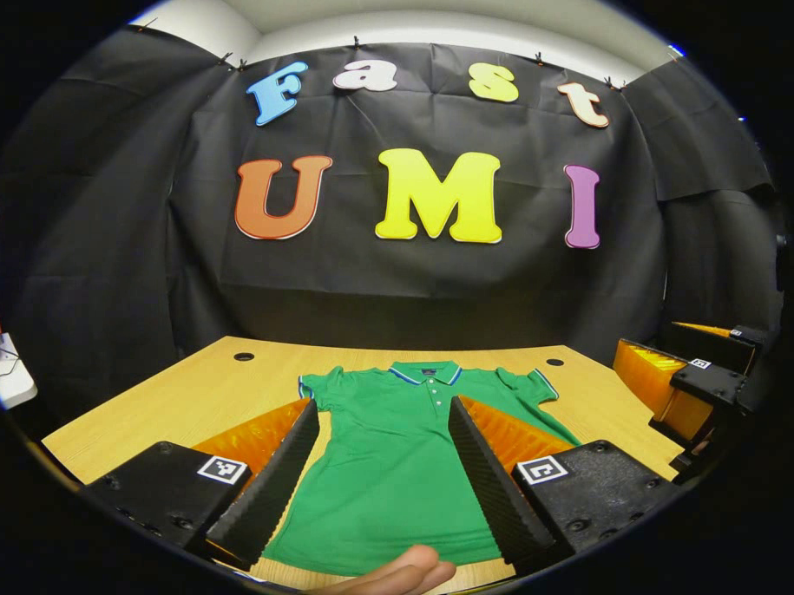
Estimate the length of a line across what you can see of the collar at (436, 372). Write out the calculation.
True span ~ 15.3 cm
Edge pixels: (392, 372), (461, 372)
Span in the image = 461 - 392 = 69 px
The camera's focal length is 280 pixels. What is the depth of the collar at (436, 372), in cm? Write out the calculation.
Depth = focal length * true span / span in the image = 280 * 15.3 / 69 = 62.1 cm
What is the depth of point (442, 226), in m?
0.72
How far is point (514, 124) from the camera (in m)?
0.70
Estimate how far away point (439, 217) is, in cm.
71.7
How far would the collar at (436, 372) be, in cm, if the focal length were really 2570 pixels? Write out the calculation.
Depth = focal length * true span / span in the image = 2570 * 15.3 / 69 = 569.9 cm
